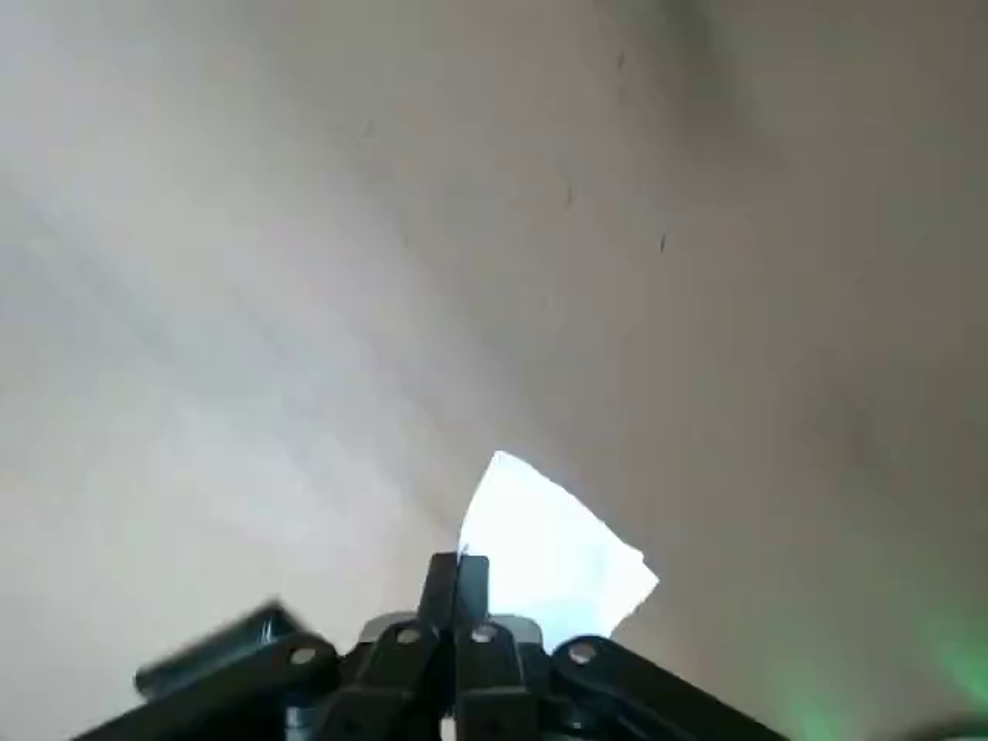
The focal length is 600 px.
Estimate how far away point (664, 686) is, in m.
0.094
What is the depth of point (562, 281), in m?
0.316
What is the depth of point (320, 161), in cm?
28.6
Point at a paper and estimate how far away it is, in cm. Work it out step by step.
Position in the image: (564, 571)
Endpoints: (471, 503), (616, 624)
Apparent size = √((616 − 471)² + (624 − 503)²) = 189 px
Actual size ≈ 5.3 cm
Distance from the camera = focal length × actual size ÷ apparent size = 600 × 5.3 ÷ 189 = 16.8 cm
